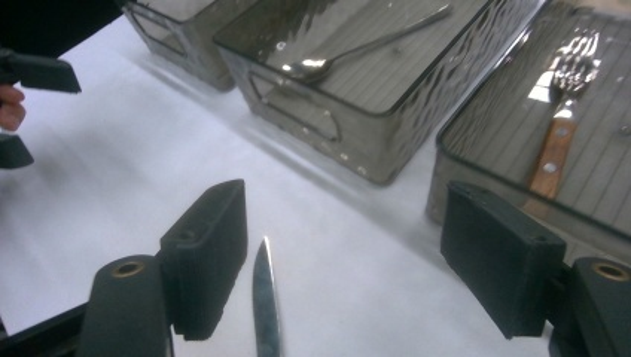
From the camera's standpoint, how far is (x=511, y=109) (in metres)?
0.243

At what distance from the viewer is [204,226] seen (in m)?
0.071

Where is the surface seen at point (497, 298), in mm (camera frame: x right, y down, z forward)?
(43, 28, 75)

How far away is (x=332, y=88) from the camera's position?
29.1cm

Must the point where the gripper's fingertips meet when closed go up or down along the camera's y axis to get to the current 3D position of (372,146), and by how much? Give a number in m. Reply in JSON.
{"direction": "up", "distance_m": 0.025}

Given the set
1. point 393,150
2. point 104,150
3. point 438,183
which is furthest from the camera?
point 104,150

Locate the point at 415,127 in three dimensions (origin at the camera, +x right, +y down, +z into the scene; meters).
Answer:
(0.066, -0.034, 0.212)

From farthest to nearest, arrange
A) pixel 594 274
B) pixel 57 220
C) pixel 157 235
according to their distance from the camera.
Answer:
1. pixel 57 220
2. pixel 157 235
3. pixel 594 274

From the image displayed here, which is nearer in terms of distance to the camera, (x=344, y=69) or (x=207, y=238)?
(x=207, y=238)

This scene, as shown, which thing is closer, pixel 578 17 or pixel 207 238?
pixel 207 238

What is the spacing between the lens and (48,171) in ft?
0.996

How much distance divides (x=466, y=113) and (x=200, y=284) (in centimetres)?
15.3

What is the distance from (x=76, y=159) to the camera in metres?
0.306

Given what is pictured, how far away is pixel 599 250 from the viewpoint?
0.422ft

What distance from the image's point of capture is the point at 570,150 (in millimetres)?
218

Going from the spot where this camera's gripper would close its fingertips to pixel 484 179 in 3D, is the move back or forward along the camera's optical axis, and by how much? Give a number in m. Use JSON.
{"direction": "forward", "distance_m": 0.032}

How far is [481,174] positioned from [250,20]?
0.206 meters

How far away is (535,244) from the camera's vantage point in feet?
0.214

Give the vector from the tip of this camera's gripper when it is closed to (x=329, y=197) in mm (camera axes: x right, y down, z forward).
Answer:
(2, 7, 124)

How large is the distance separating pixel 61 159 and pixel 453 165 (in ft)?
1.139

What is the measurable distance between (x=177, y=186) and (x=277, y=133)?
3.70 inches

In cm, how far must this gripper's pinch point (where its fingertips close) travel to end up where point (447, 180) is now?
8.1

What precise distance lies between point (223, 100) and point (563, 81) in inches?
11.39

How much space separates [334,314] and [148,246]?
0.148 m

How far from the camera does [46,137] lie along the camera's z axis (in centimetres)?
33.1

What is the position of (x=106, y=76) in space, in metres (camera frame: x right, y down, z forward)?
(-0.242, -0.118, 0.372)

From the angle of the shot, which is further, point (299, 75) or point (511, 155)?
point (299, 75)
